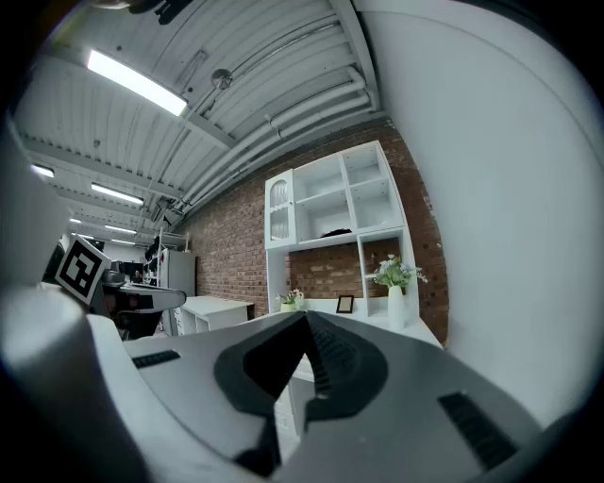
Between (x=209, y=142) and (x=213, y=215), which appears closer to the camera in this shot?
(x=209, y=142)

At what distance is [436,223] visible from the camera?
2.703 feet

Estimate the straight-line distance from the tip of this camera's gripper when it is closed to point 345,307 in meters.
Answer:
0.95

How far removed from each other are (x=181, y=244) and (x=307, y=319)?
4.08 m

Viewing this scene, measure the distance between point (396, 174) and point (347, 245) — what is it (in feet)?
2.41

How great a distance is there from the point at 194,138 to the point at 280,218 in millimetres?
1958

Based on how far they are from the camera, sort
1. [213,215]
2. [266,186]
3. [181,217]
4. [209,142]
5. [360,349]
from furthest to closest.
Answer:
[181,217] > [213,215] > [209,142] > [266,186] > [360,349]

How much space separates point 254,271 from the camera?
5.193 feet

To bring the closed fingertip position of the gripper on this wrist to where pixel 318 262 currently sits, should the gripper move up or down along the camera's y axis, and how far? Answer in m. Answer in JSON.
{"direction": "down", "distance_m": 0.123}

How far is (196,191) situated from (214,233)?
996 millimetres

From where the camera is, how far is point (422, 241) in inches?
33.96

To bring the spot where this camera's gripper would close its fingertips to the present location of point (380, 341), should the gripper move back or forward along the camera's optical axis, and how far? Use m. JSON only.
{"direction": "back", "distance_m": 0.047}

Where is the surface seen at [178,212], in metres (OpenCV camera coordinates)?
(-2.990, -0.712, 2.705)

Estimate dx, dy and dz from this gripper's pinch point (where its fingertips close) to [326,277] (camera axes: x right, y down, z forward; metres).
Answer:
(0.188, 0.245, 1.068)

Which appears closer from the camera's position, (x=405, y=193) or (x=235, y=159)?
(x=405, y=193)

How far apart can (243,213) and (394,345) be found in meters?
2.06

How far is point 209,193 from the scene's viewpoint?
2192 millimetres

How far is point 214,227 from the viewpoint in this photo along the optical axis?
2206mm

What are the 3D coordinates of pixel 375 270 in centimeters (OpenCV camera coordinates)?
(52.9, 20.8, 99.6)

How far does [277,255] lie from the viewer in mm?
1229

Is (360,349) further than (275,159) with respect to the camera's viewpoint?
No

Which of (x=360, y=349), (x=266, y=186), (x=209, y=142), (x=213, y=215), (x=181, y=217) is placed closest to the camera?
(x=360, y=349)

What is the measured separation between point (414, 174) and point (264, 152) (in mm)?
1687

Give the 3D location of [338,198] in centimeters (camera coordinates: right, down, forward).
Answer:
(25.1, -32.8, 102.0)

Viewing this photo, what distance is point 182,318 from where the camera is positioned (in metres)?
1.29

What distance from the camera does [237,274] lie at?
1.73 m

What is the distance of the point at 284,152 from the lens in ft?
5.43
